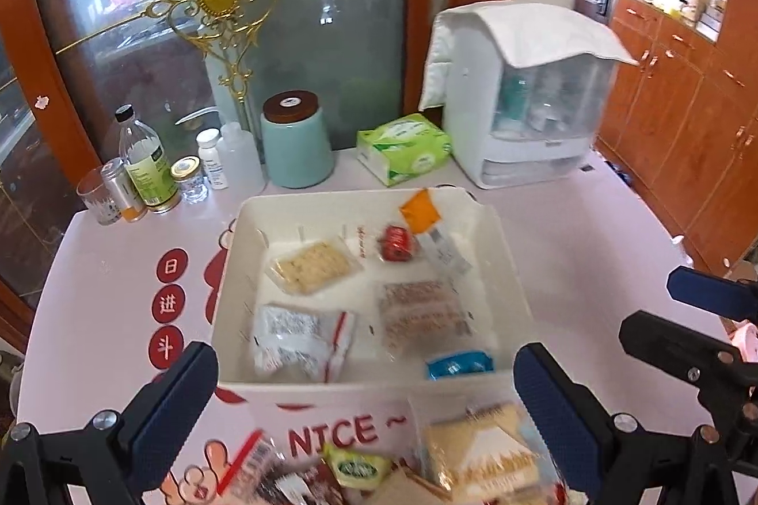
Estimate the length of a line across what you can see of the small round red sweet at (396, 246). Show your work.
Actual size: about 4.7 cm
Endpoints: (396, 225), (396, 261)
Size in pixels = 261 - 225 = 36 px
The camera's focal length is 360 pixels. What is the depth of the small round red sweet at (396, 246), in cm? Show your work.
Distance from the camera = focal length * actual size / size in pixels = 360 * 4.7 / 36 = 47.0 cm
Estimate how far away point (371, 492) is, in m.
0.291
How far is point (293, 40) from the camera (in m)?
0.498
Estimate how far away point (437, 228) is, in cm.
42.5
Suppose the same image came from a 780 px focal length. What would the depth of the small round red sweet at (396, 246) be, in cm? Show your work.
Distance from the camera = focal length * actual size / size in pixels = 780 * 4.7 / 36 = 101.8 cm
